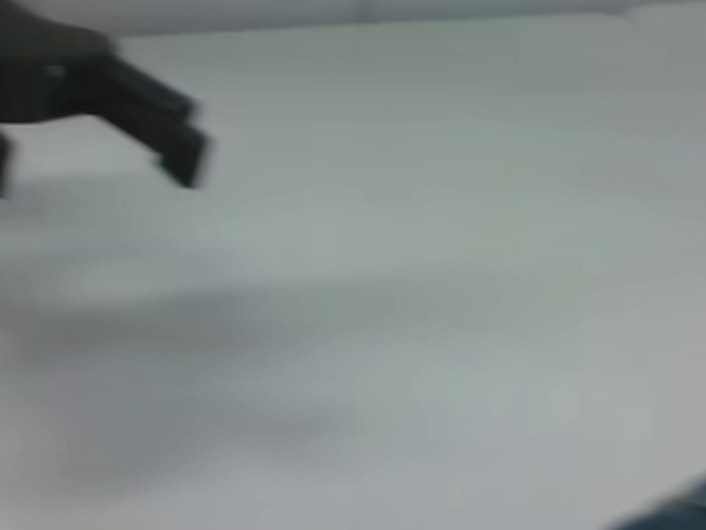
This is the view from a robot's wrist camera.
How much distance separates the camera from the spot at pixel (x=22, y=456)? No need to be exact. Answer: 41 centimeters from the camera.
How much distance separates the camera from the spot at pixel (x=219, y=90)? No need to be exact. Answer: 78 centimeters from the camera.
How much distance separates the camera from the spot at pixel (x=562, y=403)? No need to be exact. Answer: 45 centimeters from the camera.
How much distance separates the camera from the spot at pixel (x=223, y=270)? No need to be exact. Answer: 54 centimeters from the camera.
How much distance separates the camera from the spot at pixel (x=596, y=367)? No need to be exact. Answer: 47 centimeters from the camera.
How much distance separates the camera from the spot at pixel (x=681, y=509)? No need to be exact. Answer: 33 centimeters from the camera.
